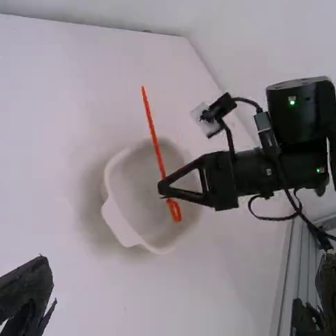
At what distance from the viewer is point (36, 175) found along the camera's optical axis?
0.311 m

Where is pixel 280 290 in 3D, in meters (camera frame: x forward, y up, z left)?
(0.579, -0.268, -0.248)

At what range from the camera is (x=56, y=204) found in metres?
0.312

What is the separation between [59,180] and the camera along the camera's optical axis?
0.328 meters

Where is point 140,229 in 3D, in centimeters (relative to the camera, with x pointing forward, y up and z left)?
(38.1, -8.5, 3.8)

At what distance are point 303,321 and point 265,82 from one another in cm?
66.0

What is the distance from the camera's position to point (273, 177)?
30.8 centimetres

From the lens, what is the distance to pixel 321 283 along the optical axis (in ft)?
0.293

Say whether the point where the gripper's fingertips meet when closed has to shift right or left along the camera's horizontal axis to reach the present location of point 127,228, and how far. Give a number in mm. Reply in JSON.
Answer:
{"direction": "left", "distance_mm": 52}

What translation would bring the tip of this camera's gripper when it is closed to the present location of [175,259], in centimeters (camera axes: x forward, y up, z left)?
(30.8, -10.0, -0.5)

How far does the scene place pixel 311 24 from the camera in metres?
0.732

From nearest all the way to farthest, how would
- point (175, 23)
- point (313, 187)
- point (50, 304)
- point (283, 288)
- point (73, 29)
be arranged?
point (50, 304)
point (313, 187)
point (73, 29)
point (283, 288)
point (175, 23)

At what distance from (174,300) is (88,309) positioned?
5.02 inches

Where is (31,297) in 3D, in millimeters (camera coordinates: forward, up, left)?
(84, -39, 41)

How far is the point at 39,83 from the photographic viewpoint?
37.7 cm

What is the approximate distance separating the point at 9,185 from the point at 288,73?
794 millimetres

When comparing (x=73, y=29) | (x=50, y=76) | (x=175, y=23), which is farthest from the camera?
(x=175, y=23)

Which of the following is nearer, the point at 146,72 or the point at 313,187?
the point at 313,187

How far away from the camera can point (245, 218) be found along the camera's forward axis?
0.626m

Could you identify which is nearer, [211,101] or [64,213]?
[64,213]

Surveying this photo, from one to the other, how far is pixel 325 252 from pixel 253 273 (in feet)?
1.501

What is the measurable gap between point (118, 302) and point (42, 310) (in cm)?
24.2

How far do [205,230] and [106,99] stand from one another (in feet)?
0.933

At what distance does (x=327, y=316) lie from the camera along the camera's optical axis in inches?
3.32

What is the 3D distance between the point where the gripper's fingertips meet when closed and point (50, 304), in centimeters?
22.3

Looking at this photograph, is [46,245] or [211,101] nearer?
[46,245]

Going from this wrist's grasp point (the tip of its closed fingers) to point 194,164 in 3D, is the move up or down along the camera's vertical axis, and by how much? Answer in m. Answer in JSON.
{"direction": "up", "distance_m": 0.040}
